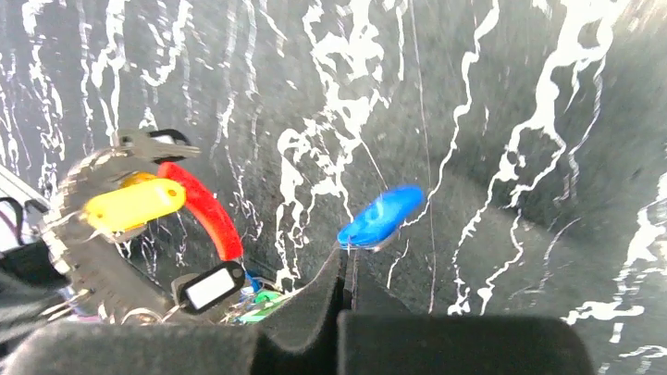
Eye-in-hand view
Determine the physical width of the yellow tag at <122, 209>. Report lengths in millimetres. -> 22 mm
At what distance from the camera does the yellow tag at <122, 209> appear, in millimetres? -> About 212 mm from the camera.
